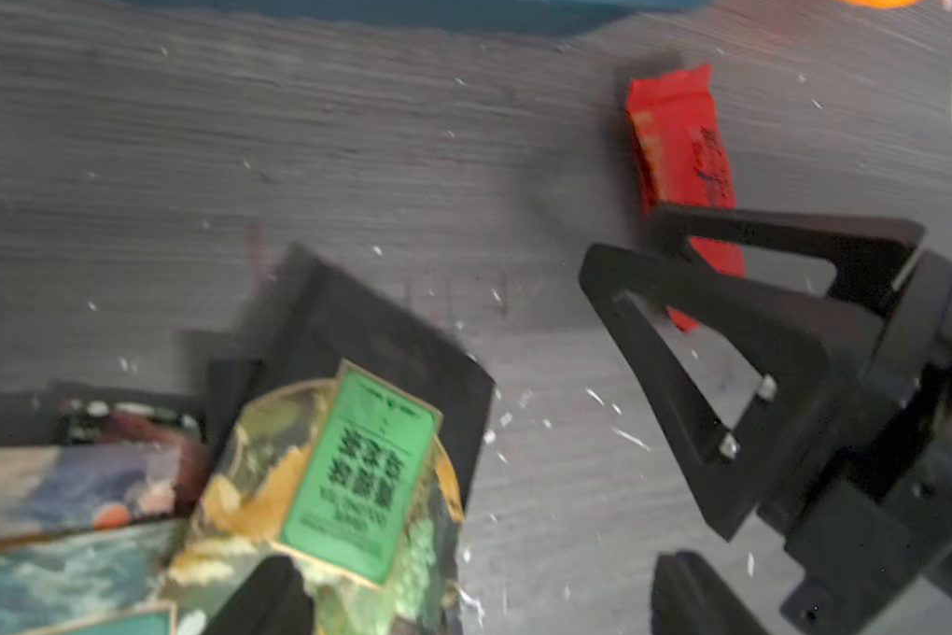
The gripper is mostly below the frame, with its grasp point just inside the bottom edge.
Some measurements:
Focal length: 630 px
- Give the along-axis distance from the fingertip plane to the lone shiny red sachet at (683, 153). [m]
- Around 0.206 metres forward.
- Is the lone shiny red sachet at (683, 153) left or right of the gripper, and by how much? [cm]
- My estimate is 9.9 centimetres right.
